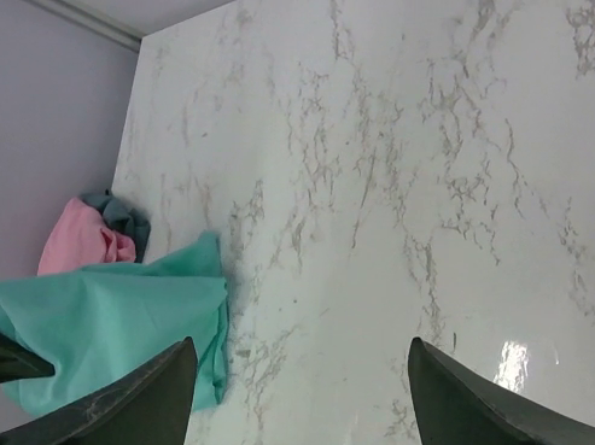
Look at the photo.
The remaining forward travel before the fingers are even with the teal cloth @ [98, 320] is 0.201 m.
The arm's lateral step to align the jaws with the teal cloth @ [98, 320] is 0.205 m left.
